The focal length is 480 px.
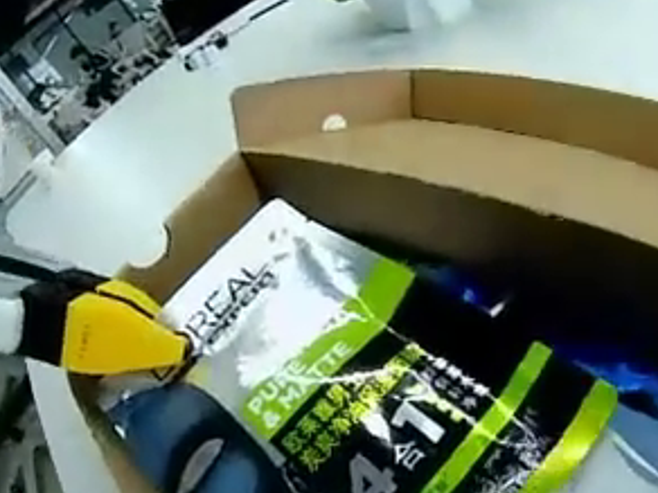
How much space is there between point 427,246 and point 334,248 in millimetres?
43

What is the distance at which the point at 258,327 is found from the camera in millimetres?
171

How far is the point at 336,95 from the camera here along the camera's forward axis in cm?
31.3

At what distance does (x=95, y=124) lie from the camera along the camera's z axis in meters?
1.32

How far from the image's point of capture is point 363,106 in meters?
0.33

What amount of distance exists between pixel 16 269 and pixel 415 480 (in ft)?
0.61

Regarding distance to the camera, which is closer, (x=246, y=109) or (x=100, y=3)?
(x=246, y=109)

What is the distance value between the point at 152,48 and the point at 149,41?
12.8 cm

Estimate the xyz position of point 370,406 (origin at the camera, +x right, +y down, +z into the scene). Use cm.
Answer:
(1.2, 4.7, 13.5)

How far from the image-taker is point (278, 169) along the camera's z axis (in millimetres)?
254

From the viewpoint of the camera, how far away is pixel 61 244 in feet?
2.16

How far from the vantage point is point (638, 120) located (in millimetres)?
223

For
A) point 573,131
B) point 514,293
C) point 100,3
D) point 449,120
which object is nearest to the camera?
point 514,293

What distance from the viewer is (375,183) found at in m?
0.20

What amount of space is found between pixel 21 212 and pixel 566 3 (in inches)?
50.19

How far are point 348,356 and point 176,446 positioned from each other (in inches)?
2.73

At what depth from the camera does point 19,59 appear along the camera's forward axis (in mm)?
4912

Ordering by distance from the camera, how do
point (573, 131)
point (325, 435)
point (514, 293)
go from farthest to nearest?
point (573, 131)
point (514, 293)
point (325, 435)

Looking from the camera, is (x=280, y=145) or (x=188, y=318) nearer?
(x=188, y=318)

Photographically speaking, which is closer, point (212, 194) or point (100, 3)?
point (212, 194)

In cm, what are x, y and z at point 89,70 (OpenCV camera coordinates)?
(-294.4, -235.1, 514.8)

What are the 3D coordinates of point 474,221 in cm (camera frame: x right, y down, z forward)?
(5.2, -1.0, 16.6)

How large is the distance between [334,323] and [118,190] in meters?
0.62
